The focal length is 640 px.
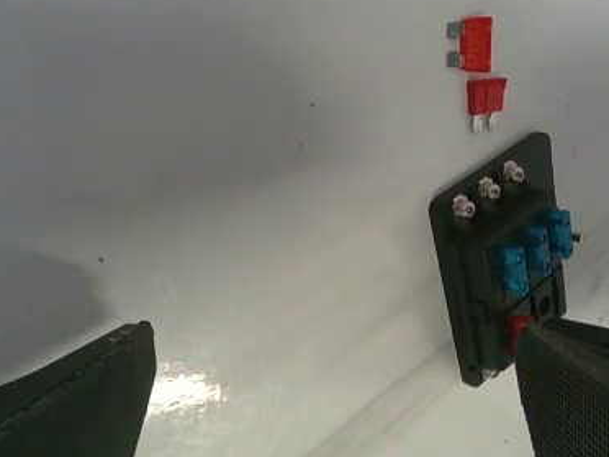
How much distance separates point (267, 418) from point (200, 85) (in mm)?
101

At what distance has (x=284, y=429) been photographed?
202mm

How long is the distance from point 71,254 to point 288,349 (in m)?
0.07

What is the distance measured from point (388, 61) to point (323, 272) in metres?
0.07

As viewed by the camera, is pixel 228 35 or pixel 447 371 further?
pixel 447 371

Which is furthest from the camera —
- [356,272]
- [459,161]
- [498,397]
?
[498,397]

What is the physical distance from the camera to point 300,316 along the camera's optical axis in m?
0.20

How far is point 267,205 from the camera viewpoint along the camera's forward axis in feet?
0.60

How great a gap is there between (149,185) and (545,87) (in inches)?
6.87

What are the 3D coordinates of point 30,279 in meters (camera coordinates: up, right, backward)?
(-0.012, -0.062, -0.147)

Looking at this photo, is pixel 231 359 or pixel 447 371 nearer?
pixel 231 359

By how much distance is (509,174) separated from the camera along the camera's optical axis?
9.64 inches

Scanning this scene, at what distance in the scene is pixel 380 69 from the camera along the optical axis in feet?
0.66

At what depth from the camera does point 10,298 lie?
14.5 cm

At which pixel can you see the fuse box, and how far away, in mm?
(506, 259), 229 mm

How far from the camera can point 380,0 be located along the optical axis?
196 millimetres

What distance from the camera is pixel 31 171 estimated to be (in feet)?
0.47

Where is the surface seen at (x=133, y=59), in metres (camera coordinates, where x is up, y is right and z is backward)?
(0.039, -0.040, -0.153)
